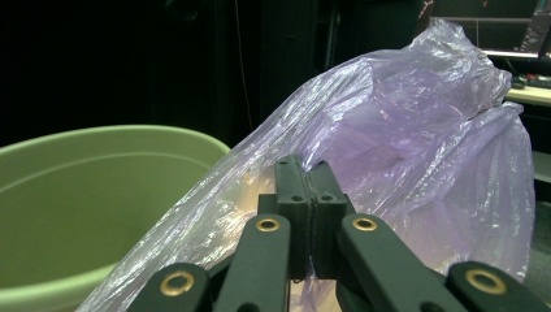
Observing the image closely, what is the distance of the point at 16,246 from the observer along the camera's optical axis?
239mm

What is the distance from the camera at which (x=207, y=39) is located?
4.940ft

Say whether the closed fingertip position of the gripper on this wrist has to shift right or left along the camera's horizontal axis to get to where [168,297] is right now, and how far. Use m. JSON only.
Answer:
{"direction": "left", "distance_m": 0.028}

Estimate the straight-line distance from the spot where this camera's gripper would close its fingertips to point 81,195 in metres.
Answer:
0.270

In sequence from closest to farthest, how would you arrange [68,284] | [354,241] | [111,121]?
[354,241], [68,284], [111,121]

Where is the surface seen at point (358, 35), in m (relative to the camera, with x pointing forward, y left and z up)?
(1.872, -0.552, 0.799)

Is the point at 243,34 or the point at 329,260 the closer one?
the point at 329,260

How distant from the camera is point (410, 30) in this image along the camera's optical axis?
1487 mm

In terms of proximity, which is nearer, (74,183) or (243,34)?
(74,183)

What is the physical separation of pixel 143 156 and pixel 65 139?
7.2 cm

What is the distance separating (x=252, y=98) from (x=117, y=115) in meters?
0.746

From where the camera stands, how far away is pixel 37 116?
111.6cm

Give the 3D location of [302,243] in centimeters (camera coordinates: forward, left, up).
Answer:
(8.0, -0.8, -2.5)

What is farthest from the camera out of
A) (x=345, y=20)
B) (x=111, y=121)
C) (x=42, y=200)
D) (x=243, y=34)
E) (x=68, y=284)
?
(x=345, y=20)

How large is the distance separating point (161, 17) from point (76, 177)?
51.23 inches

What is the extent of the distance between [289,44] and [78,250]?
4.883 feet

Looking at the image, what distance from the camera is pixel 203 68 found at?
1597mm

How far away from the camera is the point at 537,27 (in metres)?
1.375

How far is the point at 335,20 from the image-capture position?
6.389ft

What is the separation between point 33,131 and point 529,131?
2.417m

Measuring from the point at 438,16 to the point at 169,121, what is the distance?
5.215ft

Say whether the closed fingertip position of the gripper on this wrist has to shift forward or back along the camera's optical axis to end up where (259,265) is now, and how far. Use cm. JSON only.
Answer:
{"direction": "back", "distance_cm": 5.5}

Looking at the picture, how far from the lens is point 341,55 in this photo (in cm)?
205.1

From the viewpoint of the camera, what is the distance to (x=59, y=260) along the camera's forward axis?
26.7 centimetres

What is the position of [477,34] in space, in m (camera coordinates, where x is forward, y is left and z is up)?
(1.488, -1.076, 0.645)

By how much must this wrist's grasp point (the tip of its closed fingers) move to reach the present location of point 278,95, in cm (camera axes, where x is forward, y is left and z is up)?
(159.4, -1.4, 37.1)
